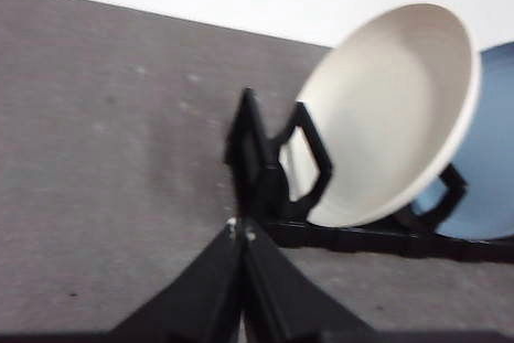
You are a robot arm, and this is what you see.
Estimate the distance between the camera and the yellow plate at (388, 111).
42.8 cm
Need to know: does aligning with the yellow plate require a leftward move of the jaws? (Y/N)
N
To center the gripper on the rack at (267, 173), go left or right?
Right
camera to the rack distance pls
35.9 cm
